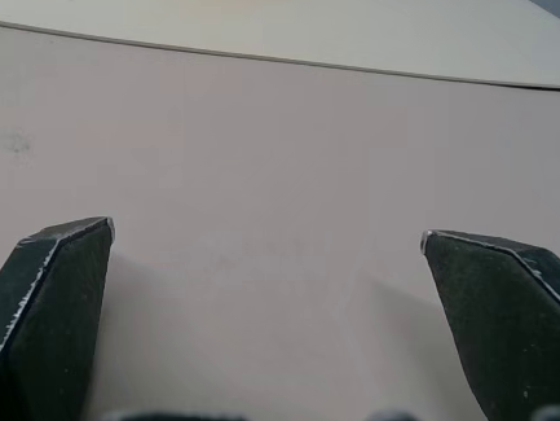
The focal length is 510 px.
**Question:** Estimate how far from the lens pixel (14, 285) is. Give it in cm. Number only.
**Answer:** 6.3

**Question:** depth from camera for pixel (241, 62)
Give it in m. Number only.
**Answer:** 0.200

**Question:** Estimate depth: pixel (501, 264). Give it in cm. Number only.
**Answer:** 7.9

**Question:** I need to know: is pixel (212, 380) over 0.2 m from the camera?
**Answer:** no

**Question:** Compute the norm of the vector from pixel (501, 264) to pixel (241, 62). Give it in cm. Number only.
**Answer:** 14.6

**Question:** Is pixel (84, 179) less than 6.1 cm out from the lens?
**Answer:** no

